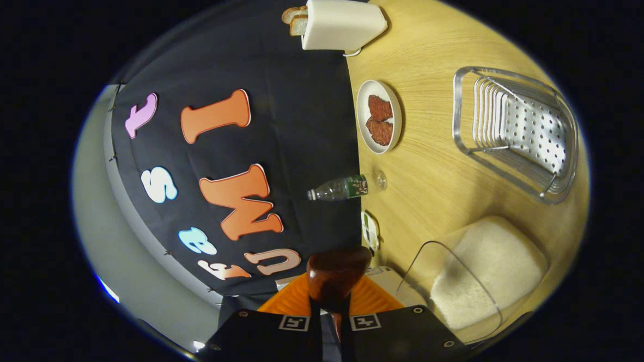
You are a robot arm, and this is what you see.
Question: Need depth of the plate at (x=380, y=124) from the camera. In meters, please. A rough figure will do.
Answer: ~0.38 m

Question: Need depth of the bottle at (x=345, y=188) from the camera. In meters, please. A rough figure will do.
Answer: ~0.44 m

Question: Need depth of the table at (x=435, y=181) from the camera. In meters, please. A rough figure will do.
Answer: ~0.26 m

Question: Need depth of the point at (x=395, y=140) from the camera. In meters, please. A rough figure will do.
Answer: ~0.35 m

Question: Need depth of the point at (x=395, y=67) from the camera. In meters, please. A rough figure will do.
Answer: ~0.25 m

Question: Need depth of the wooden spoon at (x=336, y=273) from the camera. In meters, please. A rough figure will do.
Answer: ~0.08 m

